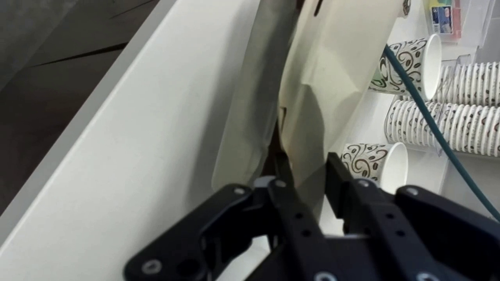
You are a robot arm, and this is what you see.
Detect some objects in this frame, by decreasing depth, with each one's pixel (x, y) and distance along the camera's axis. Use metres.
1. clear plastic container: [471, 20], 0.742 m
2. patterned paper cup: [421, 59], 0.361 m
3. patterned paper cup: [387, 165], 0.312 m

